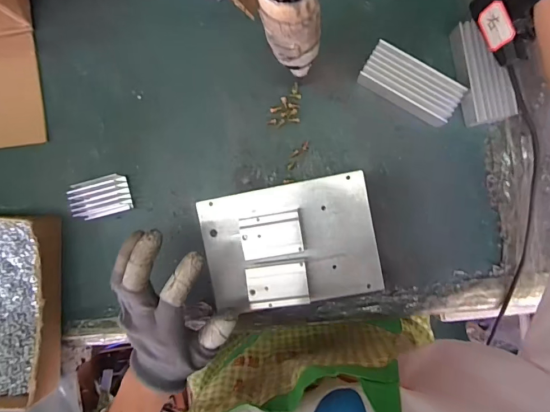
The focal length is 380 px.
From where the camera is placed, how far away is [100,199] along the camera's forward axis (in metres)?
0.428

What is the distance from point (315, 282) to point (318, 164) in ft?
0.426

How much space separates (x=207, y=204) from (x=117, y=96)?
17.7cm

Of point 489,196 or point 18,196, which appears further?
point 18,196

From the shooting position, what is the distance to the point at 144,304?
12.20 inches

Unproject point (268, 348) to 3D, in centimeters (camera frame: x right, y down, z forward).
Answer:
(-0.8, 18.0, 48.1)

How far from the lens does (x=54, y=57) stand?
447 mm

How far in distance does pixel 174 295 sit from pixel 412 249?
260 mm

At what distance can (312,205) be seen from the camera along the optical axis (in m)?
0.375

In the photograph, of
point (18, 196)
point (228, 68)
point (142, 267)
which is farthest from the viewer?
point (18, 196)

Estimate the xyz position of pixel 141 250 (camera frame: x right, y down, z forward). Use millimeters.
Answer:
(-106, 35, 301)

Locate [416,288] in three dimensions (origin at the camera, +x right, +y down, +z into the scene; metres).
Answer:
(0.155, 0.090, 0.415)

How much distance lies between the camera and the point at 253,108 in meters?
0.420

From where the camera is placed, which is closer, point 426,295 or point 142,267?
point 142,267

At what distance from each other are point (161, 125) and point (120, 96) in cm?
5.8

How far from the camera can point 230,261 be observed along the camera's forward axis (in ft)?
1.276

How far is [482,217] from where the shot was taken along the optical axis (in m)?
0.408

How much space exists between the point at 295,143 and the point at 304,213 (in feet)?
0.289

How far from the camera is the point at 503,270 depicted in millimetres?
402

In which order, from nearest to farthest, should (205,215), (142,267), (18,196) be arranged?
(142,267) < (205,215) < (18,196)

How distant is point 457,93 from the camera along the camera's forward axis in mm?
375

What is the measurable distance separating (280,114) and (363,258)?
0.178 meters

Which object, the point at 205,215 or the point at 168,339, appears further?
the point at 205,215
